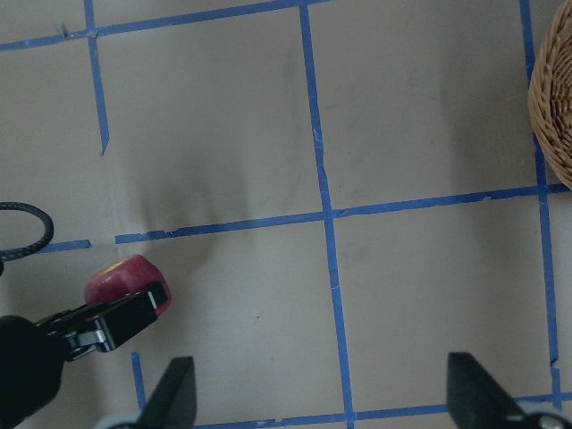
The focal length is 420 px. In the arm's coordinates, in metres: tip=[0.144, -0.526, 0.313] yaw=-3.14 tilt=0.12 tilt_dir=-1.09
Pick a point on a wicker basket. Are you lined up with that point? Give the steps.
Wicker basket: pixel (545, 75)
Going straight down, the gripper lands at: (315, 263)
Gap right in the picture ≈ 0.215 m
Gap up in the picture ≈ 0.181 m
Picture right, in the arm's axes = (cos(yaw), sin(yaw)) = (cos(-3.14), sin(-3.14)) = (-1.000, -0.002)
Picture up, in the arm's axes = (-sin(yaw), cos(yaw)) = (0.002, -1.000)
Move = gap right * picture right + gap up * picture up = 0.215 * (-1.000, -0.002) + 0.181 * (0.002, -1.000) = (-0.215, -0.181) m
Goal = tip + move = (0.144, -0.526) + (-0.215, -0.181) = (-0.071, -0.707) m
Distance to move = sqrt((-0.215)^2 + (-0.181)^2) = 0.281 m
Lined up (within 0.02 m)? 0.281 >= 0.02, so no
